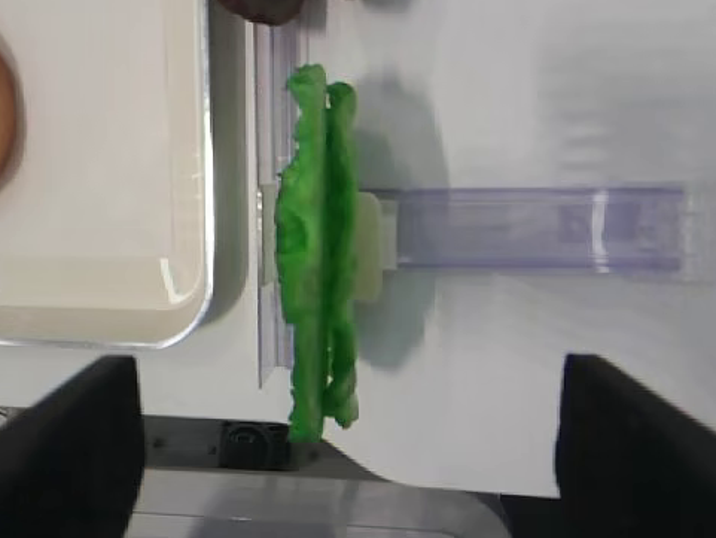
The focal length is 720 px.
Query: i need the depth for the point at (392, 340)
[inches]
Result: That's 12.3 inches.
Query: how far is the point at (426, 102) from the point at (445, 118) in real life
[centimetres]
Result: I'd say 1.0 centimetres.
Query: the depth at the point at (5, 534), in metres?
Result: Maybe 0.078 metres.
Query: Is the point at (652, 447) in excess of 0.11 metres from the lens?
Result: nope
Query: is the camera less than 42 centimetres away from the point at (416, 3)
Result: yep
